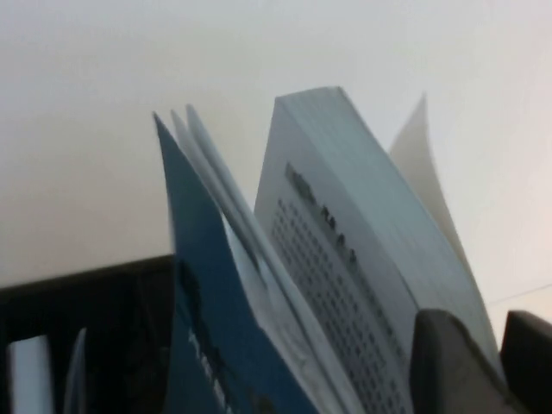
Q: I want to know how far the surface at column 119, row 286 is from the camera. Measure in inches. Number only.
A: 14.6
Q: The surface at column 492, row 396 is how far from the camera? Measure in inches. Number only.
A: 3.0
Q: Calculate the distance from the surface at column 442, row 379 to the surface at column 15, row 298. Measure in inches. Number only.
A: 12.6
